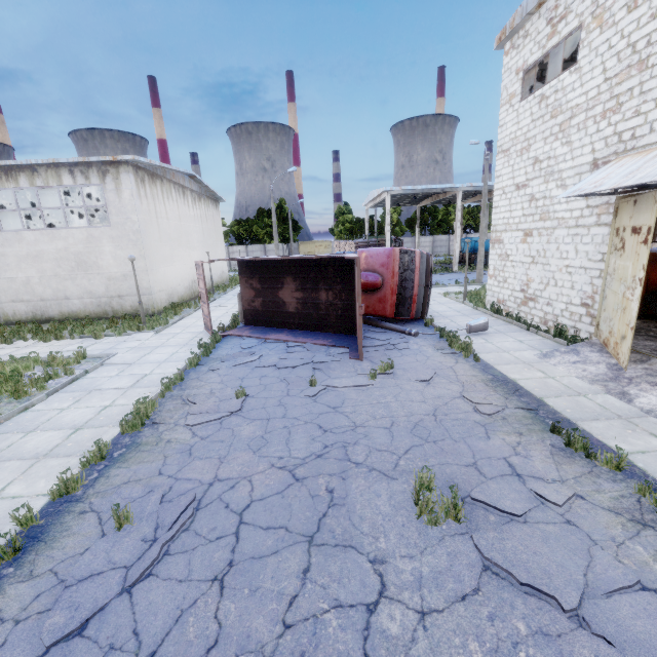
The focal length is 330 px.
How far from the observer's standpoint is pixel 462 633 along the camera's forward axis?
3.05 metres

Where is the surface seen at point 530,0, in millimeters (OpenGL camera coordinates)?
(6995, 11373, -11391)

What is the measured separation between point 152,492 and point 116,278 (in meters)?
16.3

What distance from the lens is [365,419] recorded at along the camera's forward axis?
22.3 ft

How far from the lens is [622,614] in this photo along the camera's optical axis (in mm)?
3107

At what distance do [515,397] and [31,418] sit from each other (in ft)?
36.1

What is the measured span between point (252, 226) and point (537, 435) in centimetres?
5394

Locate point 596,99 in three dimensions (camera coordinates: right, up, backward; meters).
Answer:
(7.64, 6.53, -9.35)

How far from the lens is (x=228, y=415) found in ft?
23.4

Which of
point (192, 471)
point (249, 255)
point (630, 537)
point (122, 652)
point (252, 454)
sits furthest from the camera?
point (249, 255)

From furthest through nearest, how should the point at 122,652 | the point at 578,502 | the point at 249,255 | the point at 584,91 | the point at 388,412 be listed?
the point at 249,255, the point at 584,91, the point at 388,412, the point at 578,502, the point at 122,652

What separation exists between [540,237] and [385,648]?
43.2 feet

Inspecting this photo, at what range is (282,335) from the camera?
12930mm

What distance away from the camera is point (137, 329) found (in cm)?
1523

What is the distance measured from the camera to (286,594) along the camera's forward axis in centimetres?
347

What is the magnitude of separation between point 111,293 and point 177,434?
586 inches

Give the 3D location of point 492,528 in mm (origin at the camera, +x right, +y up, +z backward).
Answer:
(2060, -2512, -4133)

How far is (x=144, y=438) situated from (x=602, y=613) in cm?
712

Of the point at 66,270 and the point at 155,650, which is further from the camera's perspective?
the point at 66,270

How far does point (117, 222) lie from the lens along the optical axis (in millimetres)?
17000

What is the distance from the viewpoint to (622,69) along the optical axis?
8.55 metres

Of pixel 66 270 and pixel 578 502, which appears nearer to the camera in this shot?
pixel 578 502

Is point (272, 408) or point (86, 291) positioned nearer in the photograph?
point (272, 408)
